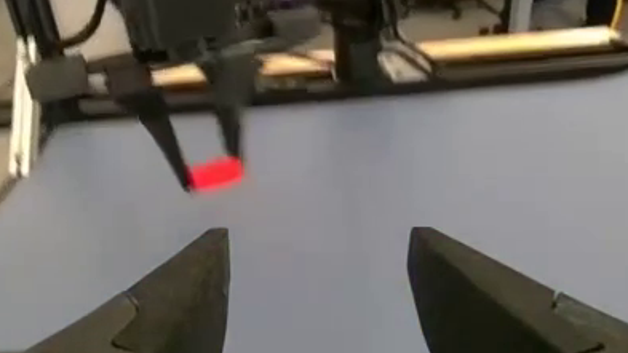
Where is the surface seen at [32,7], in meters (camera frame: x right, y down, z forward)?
(-0.296, -0.178, 0.512)

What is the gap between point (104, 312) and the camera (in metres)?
0.07

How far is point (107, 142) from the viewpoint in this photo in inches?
20.95

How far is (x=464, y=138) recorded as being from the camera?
50.0 cm

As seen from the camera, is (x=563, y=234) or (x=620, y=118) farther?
(x=620, y=118)

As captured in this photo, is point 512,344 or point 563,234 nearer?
point 512,344

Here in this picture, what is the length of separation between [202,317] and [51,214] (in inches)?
15.86

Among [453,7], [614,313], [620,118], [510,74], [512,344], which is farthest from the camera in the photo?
[453,7]

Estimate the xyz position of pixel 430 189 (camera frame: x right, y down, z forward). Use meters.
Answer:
(0.094, 0.010, 0.432)

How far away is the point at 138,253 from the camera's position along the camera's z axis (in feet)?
1.24

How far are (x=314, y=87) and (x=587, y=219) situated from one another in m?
0.30

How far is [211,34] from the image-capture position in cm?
27.2

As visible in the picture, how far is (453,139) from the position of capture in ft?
1.64

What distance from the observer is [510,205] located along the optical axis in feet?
1.34

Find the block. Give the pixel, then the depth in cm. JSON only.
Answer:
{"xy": [216, 173], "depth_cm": 34.9}

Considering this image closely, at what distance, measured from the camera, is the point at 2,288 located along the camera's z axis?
349 mm

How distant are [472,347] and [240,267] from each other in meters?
0.29

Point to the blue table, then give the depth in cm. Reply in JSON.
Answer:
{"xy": [475, 157], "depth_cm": 46.9}

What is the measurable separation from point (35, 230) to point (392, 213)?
288mm
